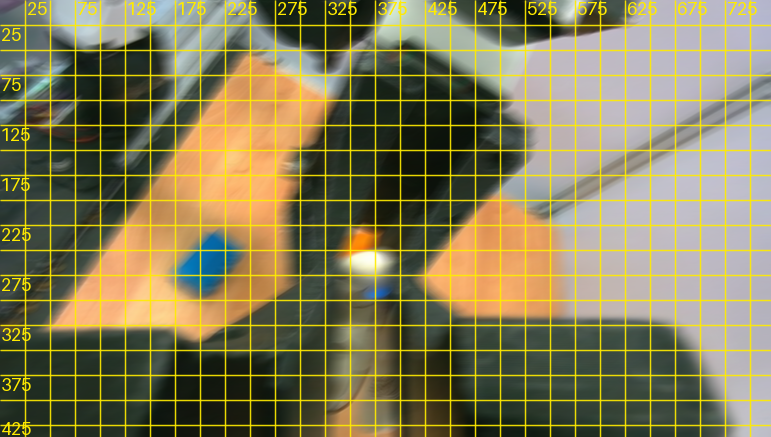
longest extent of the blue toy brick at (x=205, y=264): 7 centimeters
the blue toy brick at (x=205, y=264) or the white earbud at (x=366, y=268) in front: the white earbud
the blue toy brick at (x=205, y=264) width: 4 centimeters
